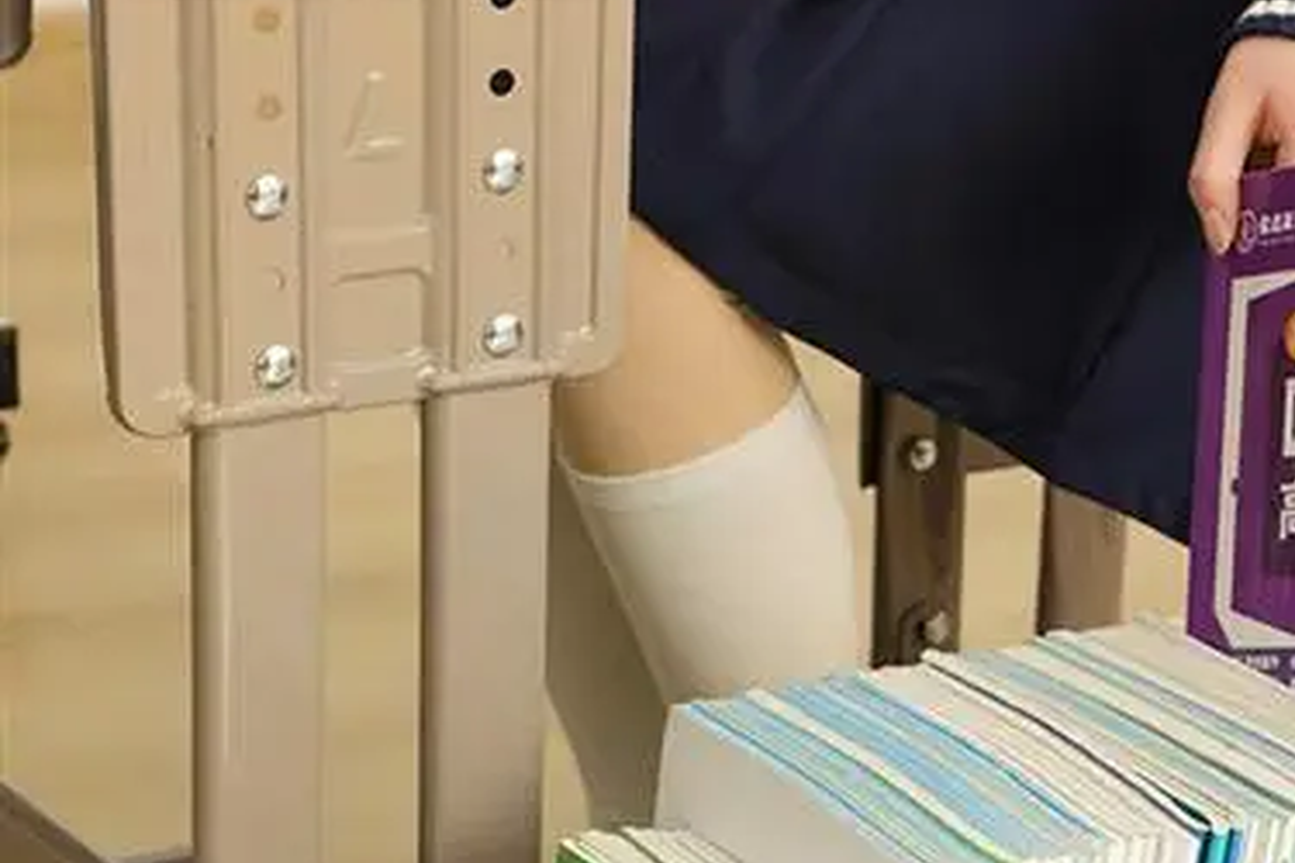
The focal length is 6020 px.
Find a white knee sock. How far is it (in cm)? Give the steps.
Position in the image: (699, 592)
Edge pixels: (571, 743), (827, 436)
Apparent span = √((827 - 571)² + (743 - 436)²) = 400 px
Physical span ≈ 17.5 cm
Distance = focal length × physical span / apparent span = 6020 × 17.5 / 400 = 263.4 cm
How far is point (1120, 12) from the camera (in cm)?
261.9
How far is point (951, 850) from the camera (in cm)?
223.4
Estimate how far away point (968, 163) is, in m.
2.63
